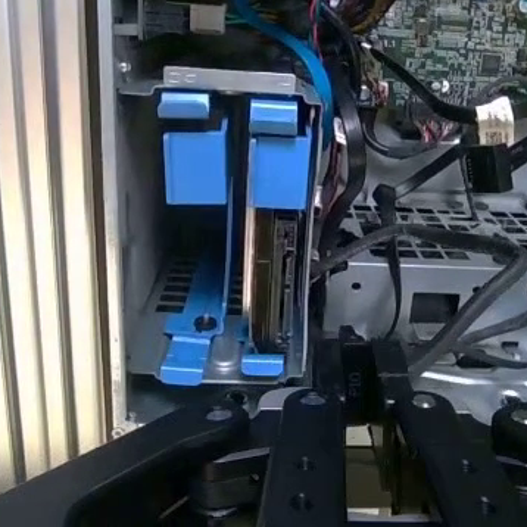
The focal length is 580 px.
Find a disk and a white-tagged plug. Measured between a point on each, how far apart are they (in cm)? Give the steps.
Disk: pixel (273, 265), depth ≈ 22.2 cm
White-tagged plug: pixel (492, 124), depth ≈ 21.5 cm
Offset in the image plane ≈ 9.7 cm
Depth offset = 22.2 - 21.5 = 0.7 cm
Straight-line distance = √(offset in the image plane² + depth offset²) = √(9.7² + 0.7²) = 9.7 cm
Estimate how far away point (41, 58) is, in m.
0.338
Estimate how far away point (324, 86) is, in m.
0.240
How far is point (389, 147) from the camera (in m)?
0.337
